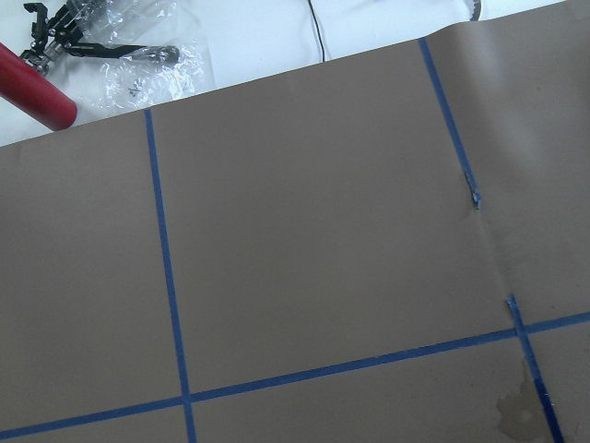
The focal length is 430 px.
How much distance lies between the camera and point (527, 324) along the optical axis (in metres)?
0.488

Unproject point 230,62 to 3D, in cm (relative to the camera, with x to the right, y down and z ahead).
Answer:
(-11.2, -27.6, 73.3)

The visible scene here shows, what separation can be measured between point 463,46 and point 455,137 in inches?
5.12

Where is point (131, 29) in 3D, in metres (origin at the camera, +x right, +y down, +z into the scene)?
(-0.284, -0.336, 0.741)

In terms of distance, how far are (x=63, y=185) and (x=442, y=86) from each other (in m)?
0.538

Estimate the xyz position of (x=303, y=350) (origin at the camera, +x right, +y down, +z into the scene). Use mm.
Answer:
(10, 151, 512)

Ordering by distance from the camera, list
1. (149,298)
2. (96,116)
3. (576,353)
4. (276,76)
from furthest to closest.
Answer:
(96,116), (276,76), (149,298), (576,353)

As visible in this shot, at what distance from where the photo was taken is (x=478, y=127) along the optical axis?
548 mm

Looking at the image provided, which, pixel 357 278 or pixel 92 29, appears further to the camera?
pixel 92 29

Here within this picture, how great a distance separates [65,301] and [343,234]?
37.4cm

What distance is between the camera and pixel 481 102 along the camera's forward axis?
1.820ft

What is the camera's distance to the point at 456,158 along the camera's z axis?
0.543m

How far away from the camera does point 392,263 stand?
0.522m

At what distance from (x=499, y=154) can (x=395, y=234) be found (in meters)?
0.166

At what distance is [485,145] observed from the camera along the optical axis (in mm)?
542

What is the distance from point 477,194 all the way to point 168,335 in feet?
1.383

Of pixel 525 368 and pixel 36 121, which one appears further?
pixel 36 121

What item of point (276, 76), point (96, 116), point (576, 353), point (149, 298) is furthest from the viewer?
point (96, 116)

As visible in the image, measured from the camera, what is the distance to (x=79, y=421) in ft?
1.725

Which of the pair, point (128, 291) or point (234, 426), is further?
point (128, 291)

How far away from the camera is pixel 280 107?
1.930ft

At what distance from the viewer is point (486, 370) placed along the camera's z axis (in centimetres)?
48.2

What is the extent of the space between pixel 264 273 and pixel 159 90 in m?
0.388
